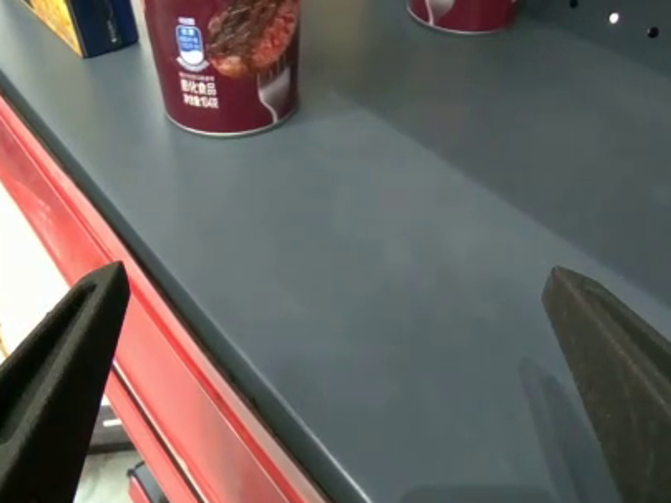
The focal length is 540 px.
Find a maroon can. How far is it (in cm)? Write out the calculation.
Pixel: (225, 42)
Edges: (156, 68), (298, 68)
Size in pixels = 298 - 156 = 142 px
Actual size ≈ 6.5 cm
Depth = focal length × actual size / size in pixels = 540 × 6.5 / 142 = 24.7 cm
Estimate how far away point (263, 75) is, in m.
0.244
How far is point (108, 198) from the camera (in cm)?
23.6
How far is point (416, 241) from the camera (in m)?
0.215
